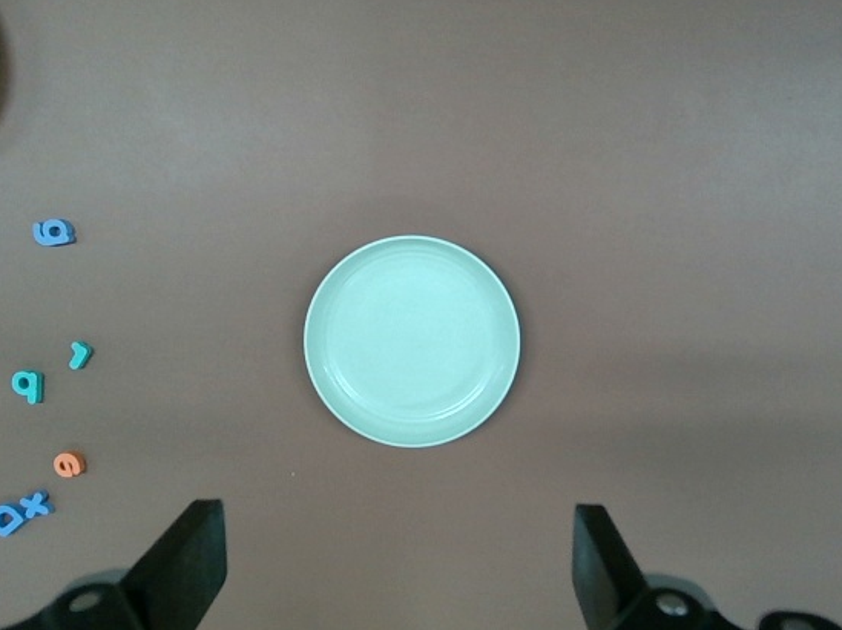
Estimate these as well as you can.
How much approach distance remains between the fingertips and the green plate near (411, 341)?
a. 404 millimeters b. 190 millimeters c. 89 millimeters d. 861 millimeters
a. 404 millimeters
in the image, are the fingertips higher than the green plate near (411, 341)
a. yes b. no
b. no
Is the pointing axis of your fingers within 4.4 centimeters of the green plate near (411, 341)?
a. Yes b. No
a. Yes
